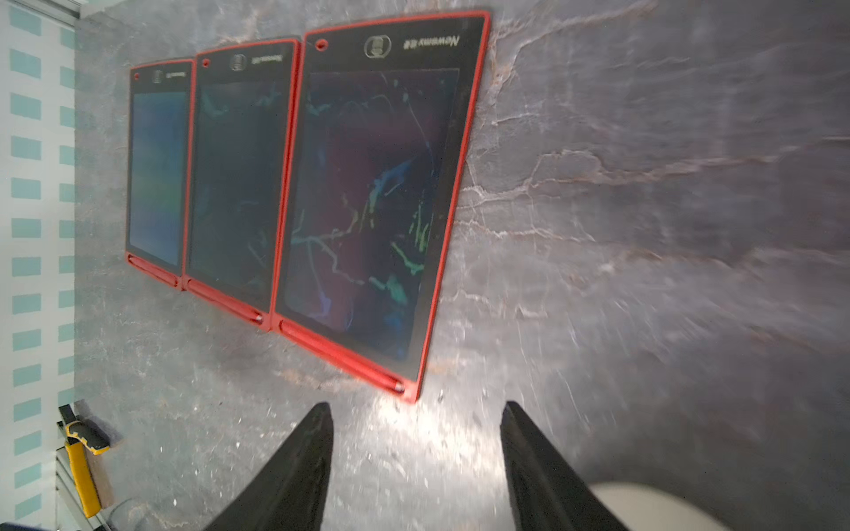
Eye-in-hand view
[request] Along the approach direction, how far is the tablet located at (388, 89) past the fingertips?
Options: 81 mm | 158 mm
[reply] 158 mm
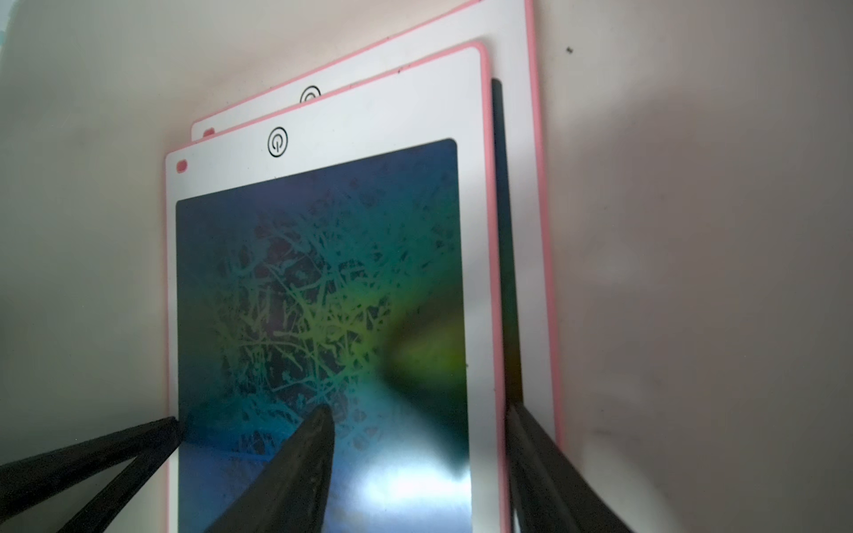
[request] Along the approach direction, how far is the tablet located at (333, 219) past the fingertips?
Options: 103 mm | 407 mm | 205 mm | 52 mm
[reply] 52 mm
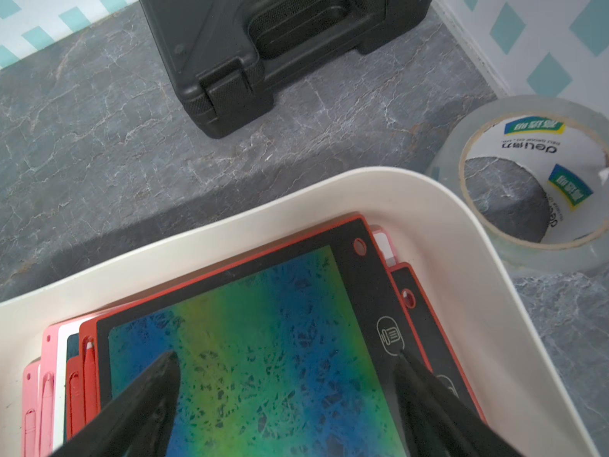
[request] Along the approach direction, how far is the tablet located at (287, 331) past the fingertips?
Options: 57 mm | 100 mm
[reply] 57 mm
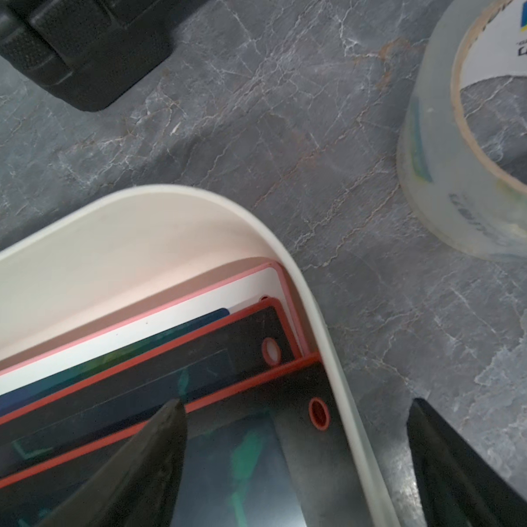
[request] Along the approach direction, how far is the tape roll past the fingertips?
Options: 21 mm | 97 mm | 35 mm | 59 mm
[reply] 35 mm
